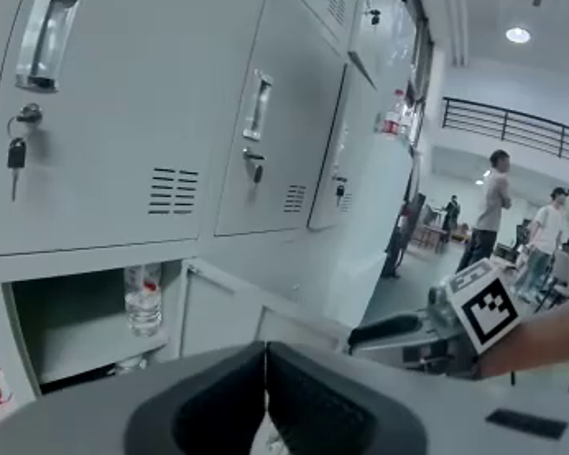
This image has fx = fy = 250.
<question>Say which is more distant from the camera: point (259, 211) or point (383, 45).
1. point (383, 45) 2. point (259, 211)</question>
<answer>1</answer>
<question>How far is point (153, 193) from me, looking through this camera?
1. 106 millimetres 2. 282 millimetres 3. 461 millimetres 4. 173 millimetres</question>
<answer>2</answer>
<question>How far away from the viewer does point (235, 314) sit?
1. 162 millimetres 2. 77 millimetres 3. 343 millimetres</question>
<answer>3</answer>
